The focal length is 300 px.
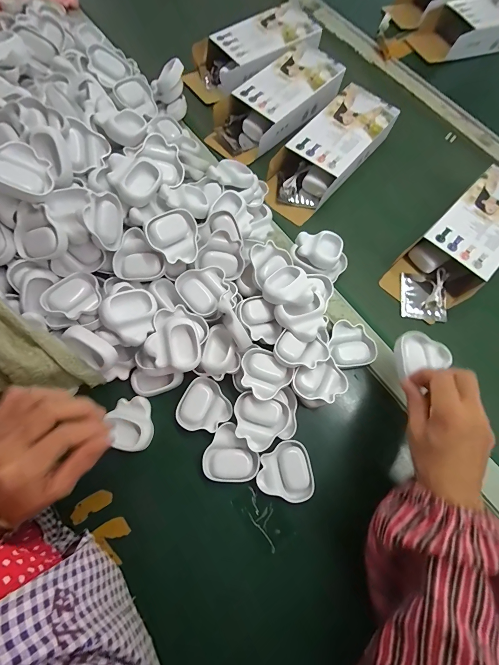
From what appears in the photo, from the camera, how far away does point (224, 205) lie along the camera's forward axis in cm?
40.6

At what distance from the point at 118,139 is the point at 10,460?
1.204ft

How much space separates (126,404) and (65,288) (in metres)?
0.155

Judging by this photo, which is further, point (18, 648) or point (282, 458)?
point (282, 458)

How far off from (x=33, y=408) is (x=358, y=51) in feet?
2.649

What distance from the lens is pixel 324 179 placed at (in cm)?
45.4

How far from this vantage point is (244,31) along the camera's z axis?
1.697ft

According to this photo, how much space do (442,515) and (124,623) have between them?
0.905ft

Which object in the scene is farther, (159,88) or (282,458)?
(159,88)

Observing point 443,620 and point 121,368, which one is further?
point 121,368

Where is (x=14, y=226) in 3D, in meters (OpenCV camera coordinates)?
(-0.263, -0.119, 0.330)

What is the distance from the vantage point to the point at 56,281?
34.9 centimetres

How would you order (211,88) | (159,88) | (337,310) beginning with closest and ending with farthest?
(337,310), (159,88), (211,88)

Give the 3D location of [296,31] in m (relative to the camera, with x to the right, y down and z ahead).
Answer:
(0.082, -0.526, 0.525)

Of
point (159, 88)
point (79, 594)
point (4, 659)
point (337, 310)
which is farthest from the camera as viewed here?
point (159, 88)

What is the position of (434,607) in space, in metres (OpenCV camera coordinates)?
(0.142, 0.211, 0.234)

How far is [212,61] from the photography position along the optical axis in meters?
0.538

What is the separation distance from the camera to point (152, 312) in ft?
1.154

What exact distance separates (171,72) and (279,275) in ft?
1.188

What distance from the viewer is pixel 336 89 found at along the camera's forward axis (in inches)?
20.73

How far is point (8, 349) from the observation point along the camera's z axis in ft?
0.880

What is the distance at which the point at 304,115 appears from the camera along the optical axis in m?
0.514

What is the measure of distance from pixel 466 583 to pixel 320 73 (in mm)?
677
